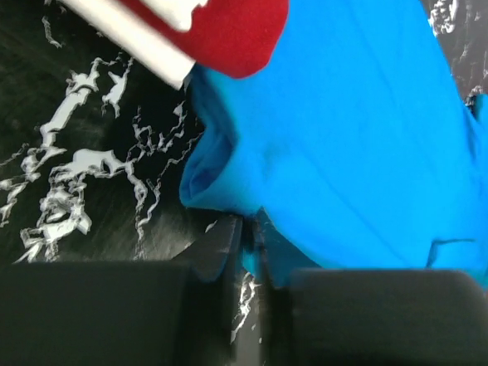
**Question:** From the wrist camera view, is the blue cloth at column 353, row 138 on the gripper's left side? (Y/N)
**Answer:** N

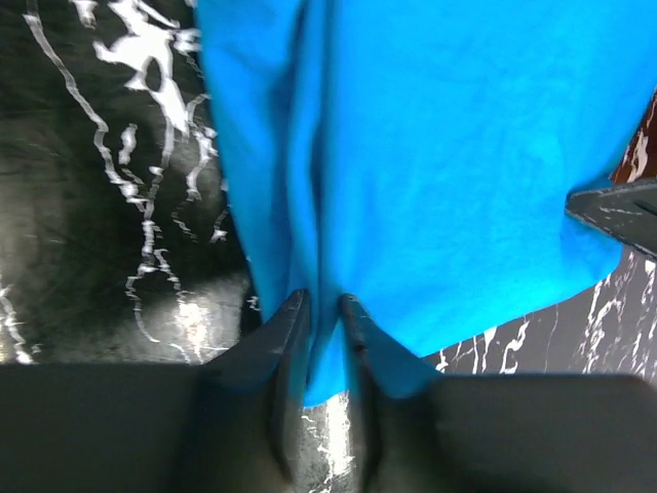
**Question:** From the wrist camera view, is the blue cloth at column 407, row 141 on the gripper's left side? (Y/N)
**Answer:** N

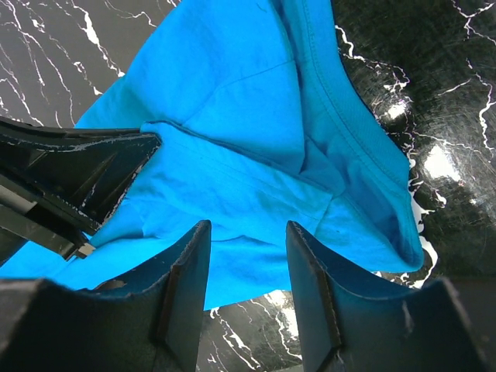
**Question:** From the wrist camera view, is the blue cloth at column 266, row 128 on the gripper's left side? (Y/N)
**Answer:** N

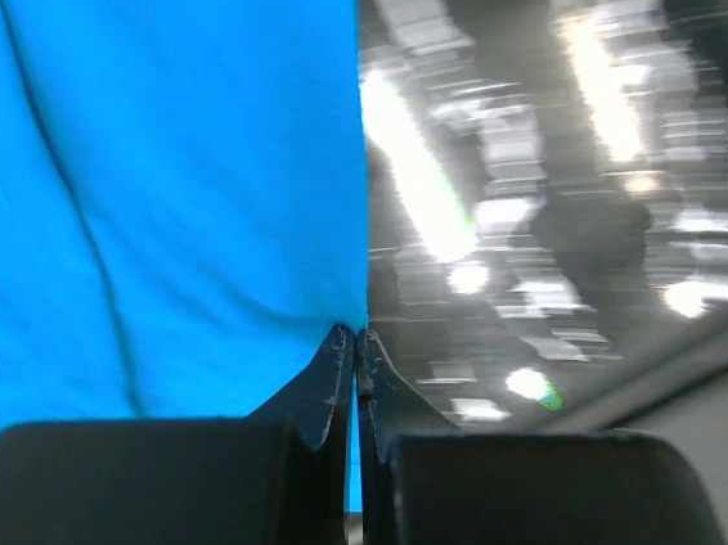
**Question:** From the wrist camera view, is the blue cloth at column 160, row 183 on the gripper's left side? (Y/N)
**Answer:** Y

